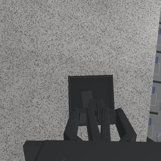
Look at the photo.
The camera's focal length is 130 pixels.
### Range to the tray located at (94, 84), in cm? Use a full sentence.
Relative to the camera, the tray located at (94, 84) sits at a depth of 35.3 centimetres.

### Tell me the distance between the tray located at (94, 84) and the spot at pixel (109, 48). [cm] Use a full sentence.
The segment joining the tray located at (94, 84) and the spot at pixel (109, 48) has a length of 11.3 centimetres.

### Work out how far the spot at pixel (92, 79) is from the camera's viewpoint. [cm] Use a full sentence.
Measured from the camera, the spot at pixel (92, 79) is 35.4 centimetres away.

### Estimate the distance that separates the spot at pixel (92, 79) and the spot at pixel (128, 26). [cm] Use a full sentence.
Going straight from the spot at pixel (92, 79) to the spot at pixel (128, 26) covers 19.0 centimetres.

